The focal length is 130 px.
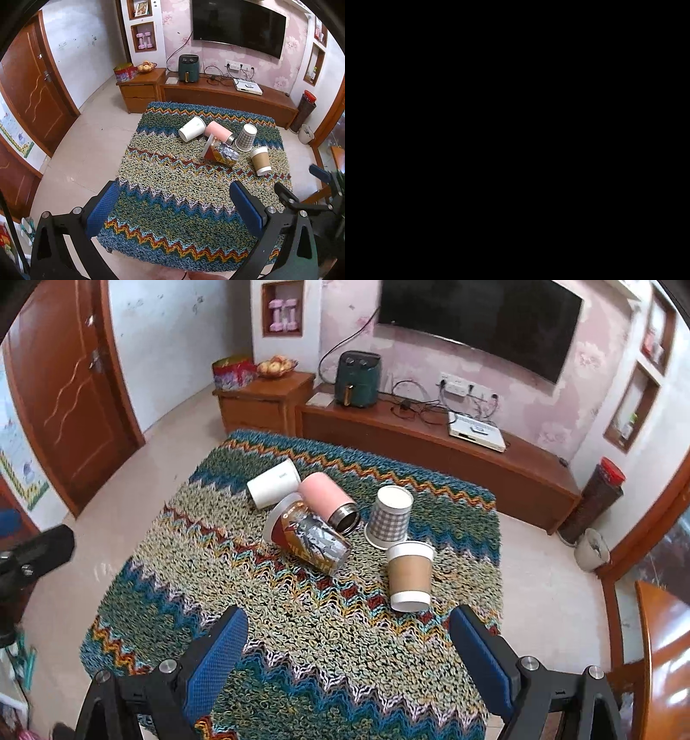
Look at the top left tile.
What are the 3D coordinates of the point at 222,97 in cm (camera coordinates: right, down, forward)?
(52.1, -49.7, 128.6)

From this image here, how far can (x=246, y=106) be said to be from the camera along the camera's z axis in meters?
1.283

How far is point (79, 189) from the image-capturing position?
1052mm

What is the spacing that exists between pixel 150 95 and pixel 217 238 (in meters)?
1.391

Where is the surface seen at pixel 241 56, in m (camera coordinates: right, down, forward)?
(0.815, -1.039, 1.167)

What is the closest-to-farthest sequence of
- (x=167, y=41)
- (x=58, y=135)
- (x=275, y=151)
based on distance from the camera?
(x=275, y=151) < (x=167, y=41) < (x=58, y=135)

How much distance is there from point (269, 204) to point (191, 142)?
367mm

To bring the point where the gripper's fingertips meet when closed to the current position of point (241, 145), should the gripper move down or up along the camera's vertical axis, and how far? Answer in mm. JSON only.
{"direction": "up", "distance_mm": 29}

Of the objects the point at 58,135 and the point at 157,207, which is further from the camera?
the point at 58,135

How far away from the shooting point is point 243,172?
0.397 meters

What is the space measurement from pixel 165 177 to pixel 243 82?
146.8 cm

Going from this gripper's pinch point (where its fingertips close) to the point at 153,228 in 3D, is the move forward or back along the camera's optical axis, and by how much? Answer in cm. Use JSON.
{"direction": "forward", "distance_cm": 19.1}

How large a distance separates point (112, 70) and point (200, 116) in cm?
268.4

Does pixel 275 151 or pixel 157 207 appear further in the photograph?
pixel 275 151

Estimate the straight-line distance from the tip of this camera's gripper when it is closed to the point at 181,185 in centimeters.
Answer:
28.3

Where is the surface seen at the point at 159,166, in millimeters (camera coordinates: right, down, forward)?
(-45, 78, 440)

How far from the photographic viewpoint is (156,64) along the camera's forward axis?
1359 mm

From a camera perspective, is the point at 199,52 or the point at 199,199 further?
the point at 199,52

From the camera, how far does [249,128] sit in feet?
1.325

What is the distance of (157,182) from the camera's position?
0.407 metres

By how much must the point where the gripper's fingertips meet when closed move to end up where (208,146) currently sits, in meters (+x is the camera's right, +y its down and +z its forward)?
(0.108, -0.026, 0.258)

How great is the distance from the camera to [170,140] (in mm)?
504

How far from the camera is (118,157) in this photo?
1266 mm

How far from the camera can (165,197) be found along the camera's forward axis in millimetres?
378

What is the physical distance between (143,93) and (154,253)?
1411mm

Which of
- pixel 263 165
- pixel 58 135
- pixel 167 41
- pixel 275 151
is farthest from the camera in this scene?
pixel 58 135

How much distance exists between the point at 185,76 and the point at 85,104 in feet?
5.760
